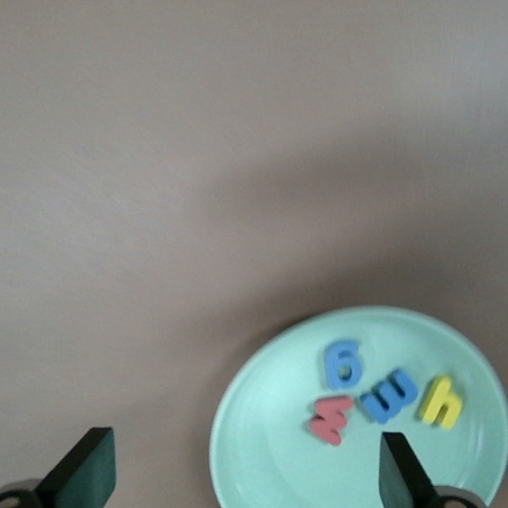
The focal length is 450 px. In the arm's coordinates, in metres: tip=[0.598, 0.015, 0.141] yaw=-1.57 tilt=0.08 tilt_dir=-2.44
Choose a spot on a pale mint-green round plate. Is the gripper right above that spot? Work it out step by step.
Pale mint-green round plate: pixel (298, 494)
Spot straight below the gripper: (250, 344)
Gap right in the picture ≈ 0.031 m
Gap up in the picture ≈ -0.114 m
Picture right, in the arm's axes = (cos(yaw), sin(yaw)) = (cos(-1.57), sin(-1.57)) = (0.001, -1.000)
Picture up, in the arm's axes = (-sin(yaw), cos(yaw)) = (1.000, 0.001)
Move = gap right · picture right + gap up · picture up = 0.031 · (0.001, -1.000) + (-0.114) · (1.000, 0.001) = (-0.114, -0.031) m
New position = tip + move = (0.598, 0.015) + (-0.114, -0.031) = (0.484, -0.016) m
Distance to move = √((-0.114)² + (-0.031)²) = 0.118 m
Lined up (within 0.02 m)? 0.118 ≥ 0.02, so no
